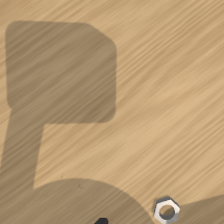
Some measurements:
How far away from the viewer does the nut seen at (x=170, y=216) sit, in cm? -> 13.1cm
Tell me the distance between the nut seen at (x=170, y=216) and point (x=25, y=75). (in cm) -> 10.3cm
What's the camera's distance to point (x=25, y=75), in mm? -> 147mm
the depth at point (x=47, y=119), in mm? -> 145mm
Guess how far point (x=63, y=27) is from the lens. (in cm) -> 14.5cm
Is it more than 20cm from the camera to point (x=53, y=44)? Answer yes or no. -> No
